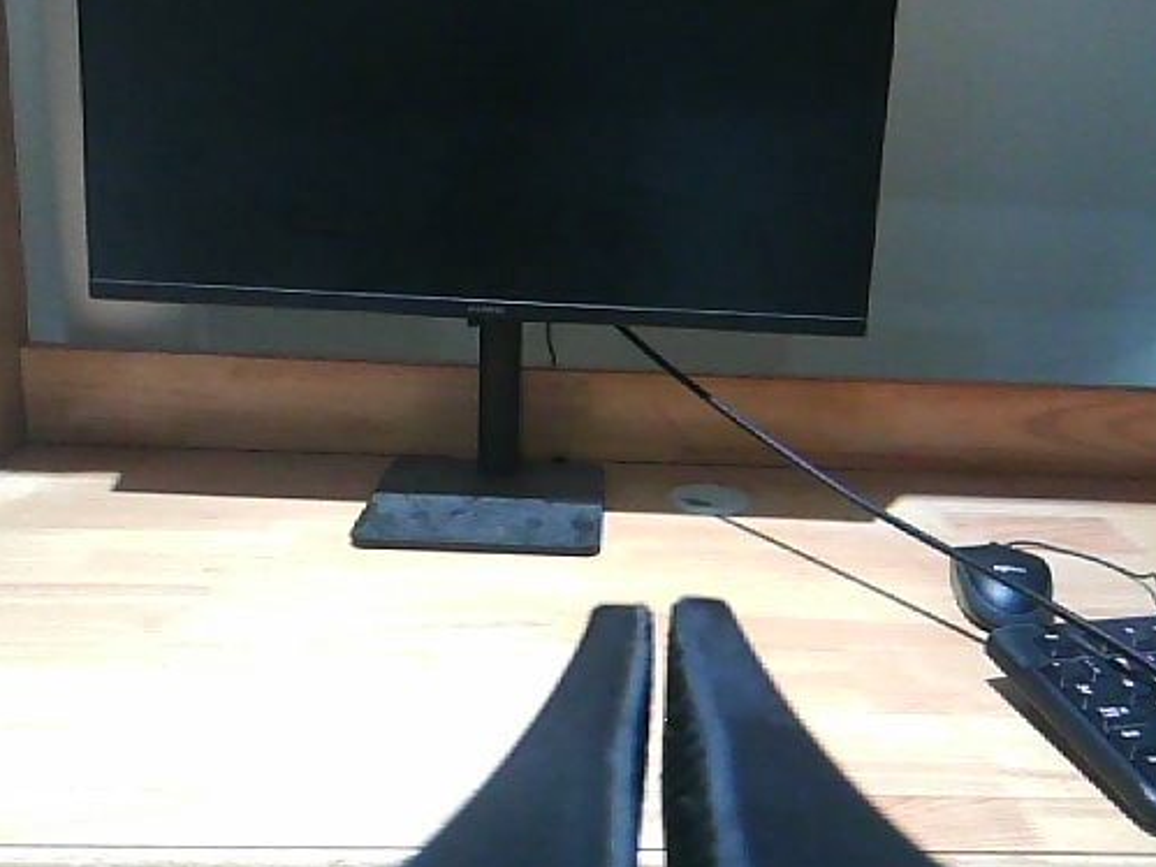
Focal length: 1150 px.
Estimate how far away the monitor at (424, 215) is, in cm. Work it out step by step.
True size ~ 52.8 cm
Edge pixels: (86, 215), (876, 215)
Apparent size = 876 - 86 = 790 px
Depth = focal length * true size / apparent size = 1150 * 52.8 / 790 = 76.9 cm
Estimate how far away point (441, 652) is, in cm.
64.5
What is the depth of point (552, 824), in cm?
7.6
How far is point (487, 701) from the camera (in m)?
0.60
